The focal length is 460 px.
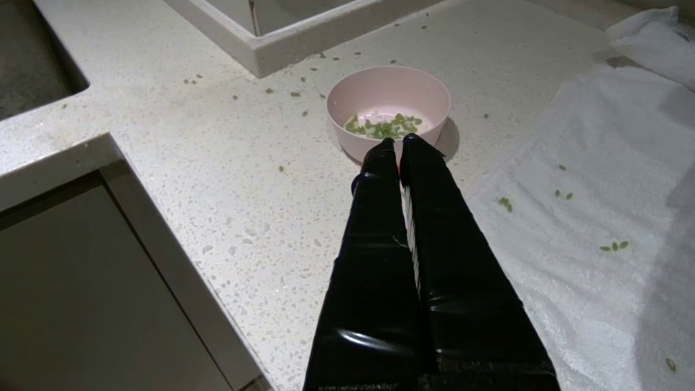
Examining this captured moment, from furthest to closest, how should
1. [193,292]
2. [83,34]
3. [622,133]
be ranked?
[193,292]
[83,34]
[622,133]

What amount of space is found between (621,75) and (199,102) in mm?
477

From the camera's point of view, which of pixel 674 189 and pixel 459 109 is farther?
pixel 459 109

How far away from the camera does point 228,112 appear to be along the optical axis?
1.686ft

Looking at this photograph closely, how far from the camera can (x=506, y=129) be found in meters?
0.471

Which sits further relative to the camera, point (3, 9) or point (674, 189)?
point (3, 9)

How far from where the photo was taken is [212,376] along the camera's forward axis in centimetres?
92.5

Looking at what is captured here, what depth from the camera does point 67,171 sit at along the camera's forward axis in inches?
19.75

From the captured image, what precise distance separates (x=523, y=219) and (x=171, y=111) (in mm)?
388

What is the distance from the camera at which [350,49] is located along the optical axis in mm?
594

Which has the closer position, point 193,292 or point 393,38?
point 393,38

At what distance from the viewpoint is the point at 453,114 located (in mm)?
492

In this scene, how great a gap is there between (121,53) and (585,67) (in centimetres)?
59.1

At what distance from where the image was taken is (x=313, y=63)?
1.889 feet

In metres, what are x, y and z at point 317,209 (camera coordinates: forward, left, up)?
(0.412, 0.027, -0.012)

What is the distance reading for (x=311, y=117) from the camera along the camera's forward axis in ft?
1.641

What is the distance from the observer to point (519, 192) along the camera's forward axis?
408mm

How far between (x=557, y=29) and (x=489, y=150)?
27.9 cm

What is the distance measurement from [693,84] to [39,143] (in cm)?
69.1

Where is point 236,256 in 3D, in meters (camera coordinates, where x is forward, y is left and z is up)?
(0.384, 0.091, -0.049)

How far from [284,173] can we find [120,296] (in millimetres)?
374

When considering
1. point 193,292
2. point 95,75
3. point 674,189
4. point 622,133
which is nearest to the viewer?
point 674,189

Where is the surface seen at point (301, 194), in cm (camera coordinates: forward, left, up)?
(42.6, 4.2, 0.1)
